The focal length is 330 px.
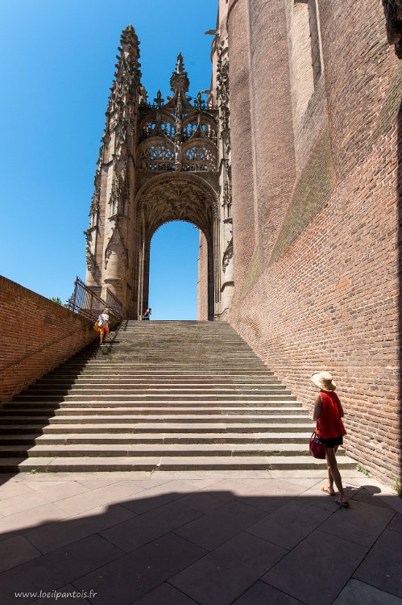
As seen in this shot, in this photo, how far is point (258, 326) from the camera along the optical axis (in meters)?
10.8

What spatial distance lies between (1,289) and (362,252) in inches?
261

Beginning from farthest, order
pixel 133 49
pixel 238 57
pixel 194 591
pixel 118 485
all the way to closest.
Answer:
pixel 133 49 → pixel 238 57 → pixel 118 485 → pixel 194 591

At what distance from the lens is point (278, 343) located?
8.75 m

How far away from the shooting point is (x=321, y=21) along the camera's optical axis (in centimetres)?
730

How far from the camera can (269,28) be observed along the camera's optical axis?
1248 cm

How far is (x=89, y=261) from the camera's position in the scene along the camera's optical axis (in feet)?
63.7

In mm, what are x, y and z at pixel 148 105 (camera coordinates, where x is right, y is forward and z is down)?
(-4021, 25088, -15149)

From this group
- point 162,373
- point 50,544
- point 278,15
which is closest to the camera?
point 50,544

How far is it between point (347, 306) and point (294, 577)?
3.90 meters

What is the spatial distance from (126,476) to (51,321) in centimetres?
559

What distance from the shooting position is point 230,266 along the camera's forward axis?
64.3ft

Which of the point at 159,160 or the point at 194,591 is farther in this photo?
the point at 159,160

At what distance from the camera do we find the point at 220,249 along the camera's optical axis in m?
21.5

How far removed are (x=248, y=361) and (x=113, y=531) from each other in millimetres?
7163

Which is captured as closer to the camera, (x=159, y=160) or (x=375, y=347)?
(x=375, y=347)

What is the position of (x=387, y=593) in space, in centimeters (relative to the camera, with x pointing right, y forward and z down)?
(120, 213, 187)

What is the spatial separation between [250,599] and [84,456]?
357 cm

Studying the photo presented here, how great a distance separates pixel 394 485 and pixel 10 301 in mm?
7294

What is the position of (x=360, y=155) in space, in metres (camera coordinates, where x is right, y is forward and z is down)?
(2.47, 5.06, -2.28)

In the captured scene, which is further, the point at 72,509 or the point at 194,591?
the point at 72,509

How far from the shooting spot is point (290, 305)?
26.3ft

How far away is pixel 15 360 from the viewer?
7.04m
